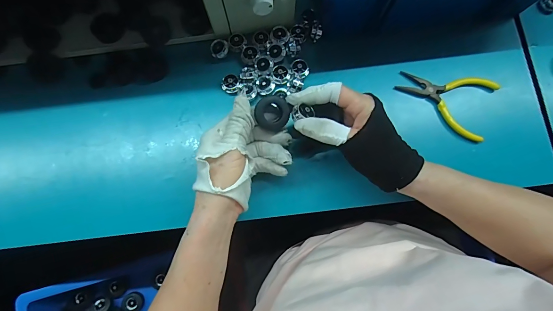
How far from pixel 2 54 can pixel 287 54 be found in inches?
14.29

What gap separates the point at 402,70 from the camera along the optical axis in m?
0.399

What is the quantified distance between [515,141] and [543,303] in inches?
9.24

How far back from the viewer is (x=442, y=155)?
388 millimetres

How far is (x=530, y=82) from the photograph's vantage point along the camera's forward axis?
39.3 cm

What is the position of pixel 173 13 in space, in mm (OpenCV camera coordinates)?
(-132, -182, 388)

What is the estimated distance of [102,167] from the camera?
378mm

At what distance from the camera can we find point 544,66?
39.8 centimetres

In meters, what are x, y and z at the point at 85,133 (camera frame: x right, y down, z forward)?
(-0.245, -0.028, 0.388)

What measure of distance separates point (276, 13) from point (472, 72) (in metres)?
0.273

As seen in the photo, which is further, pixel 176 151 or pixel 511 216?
pixel 176 151

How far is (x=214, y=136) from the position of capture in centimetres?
31.8

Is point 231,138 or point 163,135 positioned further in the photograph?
point 163,135

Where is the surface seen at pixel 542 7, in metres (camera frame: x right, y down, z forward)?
(0.360, -0.201, 0.409)

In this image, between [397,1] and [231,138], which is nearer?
[231,138]

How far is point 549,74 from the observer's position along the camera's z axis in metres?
0.398

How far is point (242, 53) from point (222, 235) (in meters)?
0.231

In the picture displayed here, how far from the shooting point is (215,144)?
306mm

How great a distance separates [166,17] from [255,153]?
0.216 m

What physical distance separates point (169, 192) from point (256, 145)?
0.119 m

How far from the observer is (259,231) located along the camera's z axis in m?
0.504
